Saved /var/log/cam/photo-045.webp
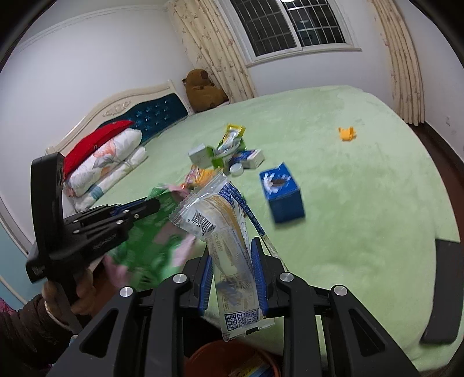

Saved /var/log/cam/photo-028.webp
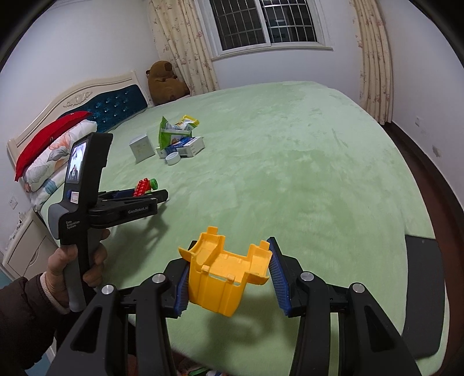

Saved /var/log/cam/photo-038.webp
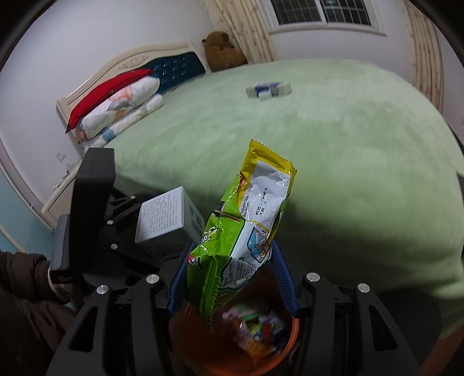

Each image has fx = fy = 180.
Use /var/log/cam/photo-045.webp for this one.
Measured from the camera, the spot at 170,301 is six centimetres away.
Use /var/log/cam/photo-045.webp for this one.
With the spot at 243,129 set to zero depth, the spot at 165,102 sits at one hundred thirty-eight centimetres.
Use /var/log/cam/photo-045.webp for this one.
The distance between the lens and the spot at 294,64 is one hundred fifty-eight centimetres.
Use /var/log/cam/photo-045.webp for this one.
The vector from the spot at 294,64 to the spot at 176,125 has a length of one hundred sixty-one centimetres.
